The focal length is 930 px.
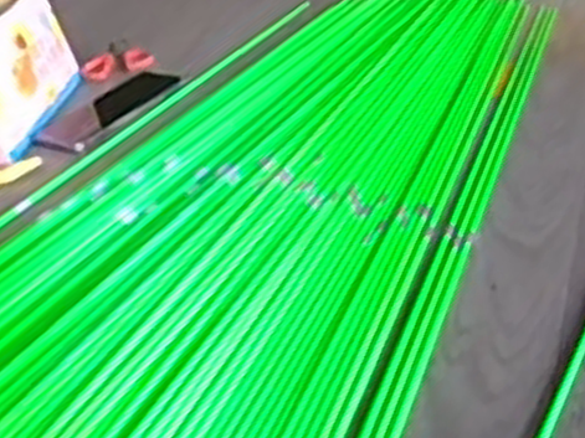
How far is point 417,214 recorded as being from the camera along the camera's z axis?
80.6 centimetres

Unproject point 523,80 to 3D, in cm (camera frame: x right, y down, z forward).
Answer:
(23.3, -14.3, 93.2)

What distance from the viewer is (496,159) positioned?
2.762 ft

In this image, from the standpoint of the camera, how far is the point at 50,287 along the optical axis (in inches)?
33.03

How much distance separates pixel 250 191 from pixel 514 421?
0.364 meters

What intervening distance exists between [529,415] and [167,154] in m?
0.489

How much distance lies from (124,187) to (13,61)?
0.231 meters

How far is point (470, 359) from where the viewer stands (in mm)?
648

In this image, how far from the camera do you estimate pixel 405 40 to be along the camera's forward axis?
1.023 m

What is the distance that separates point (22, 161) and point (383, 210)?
0.404 meters

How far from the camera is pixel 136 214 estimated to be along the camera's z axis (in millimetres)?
883

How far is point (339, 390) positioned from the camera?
0.661m

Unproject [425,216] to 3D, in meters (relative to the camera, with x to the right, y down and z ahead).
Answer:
(0.114, -0.002, 0.799)

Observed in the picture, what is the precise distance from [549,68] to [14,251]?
0.520 metres

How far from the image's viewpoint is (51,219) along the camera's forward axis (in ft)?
3.025

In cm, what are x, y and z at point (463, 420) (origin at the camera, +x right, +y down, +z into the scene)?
(11.1, 13.2, 60.5)

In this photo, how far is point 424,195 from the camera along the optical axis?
81.9cm
